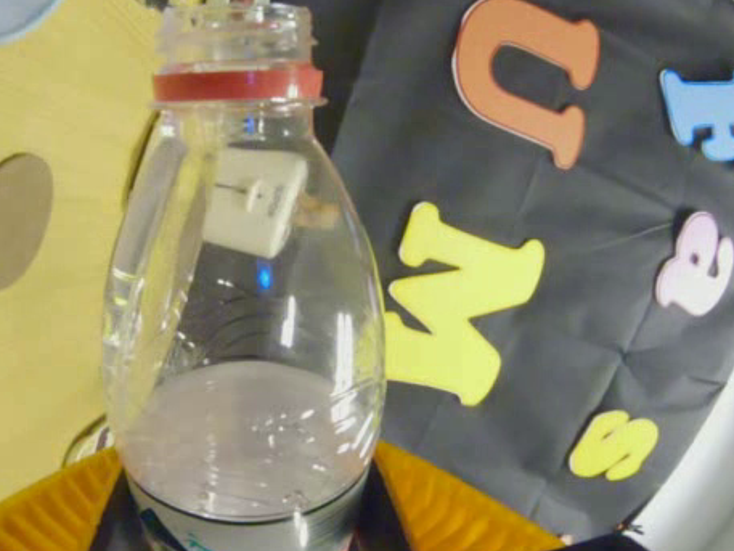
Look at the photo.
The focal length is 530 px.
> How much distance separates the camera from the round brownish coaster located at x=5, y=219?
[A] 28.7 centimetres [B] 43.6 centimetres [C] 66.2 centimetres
[A] 28.7 centimetres
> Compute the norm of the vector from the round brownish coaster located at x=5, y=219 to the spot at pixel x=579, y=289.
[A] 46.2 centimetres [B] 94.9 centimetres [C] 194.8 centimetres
[B] 94.9 centimetres
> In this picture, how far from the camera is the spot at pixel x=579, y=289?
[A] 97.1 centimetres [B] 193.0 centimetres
[A] 97.1 centimetres
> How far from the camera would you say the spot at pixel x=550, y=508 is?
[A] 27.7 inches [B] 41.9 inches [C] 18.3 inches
[B] 41.9 inches
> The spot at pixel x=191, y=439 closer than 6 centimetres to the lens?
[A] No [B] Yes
[A] No
